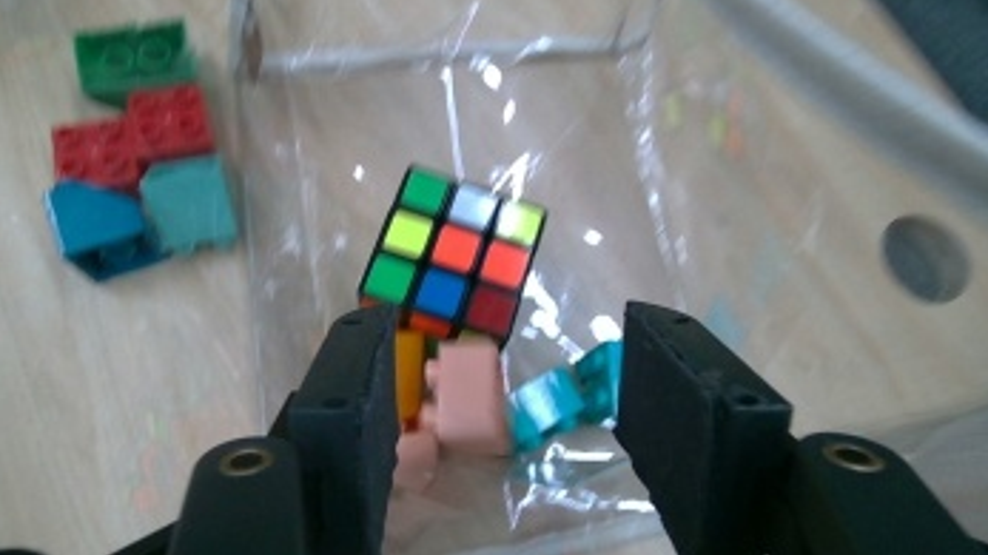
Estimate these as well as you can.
Question: Would the teal block at (183, 186) be cut away before the middle if you cropped the photo bit by bit from its right side?
(A) no (B) yes
Answer: A

Question: To group a napkin with the teal block at (183, 186), which side of the photo, right or left, should it be placed on?
(A) right (B) left
Answer: B

